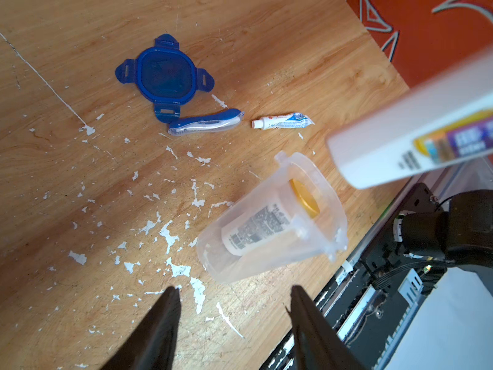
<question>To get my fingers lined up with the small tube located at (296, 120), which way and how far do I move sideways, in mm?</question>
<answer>right: 96</answer>
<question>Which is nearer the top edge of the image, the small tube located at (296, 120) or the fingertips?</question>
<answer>the small tube located at (296, 120)</answer>
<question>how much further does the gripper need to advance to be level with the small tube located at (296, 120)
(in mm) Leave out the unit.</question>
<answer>266</answer>
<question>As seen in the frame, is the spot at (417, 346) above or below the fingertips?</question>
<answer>below</answer>
